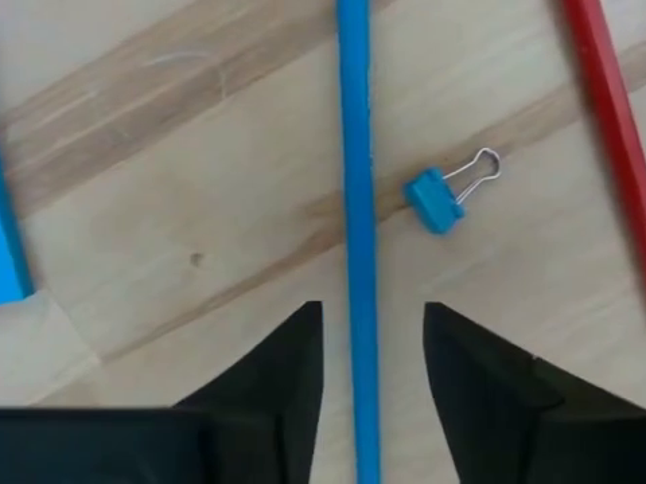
**does the gripper's pointing line pass within 39 millimetres of the red pencil at (623, 176)**
no

**What's the approach-axis offset to the small blue binder clip at (442, 196) from the fingertips?**
13 millimetres

**Calculate the end-effector-frame translation, excluding approach, that aligns the gripper with the blue pencil at (357, 202).**
left 3 millimetres, up 26 millimetres

**Could you tell me the side and height adjustment to line the gripper up with the small blue binder clip at (442, 196)?**
right 18 millimetres, up 28 millimetres

**How far does the hand have to reach forward to get level with the blue pencil at (357, 202)?**
13 millimetres

**Robot, how far forward along the gripper's axis is the red pencil at (623, 176) from your fingertips?**
16 millimetres

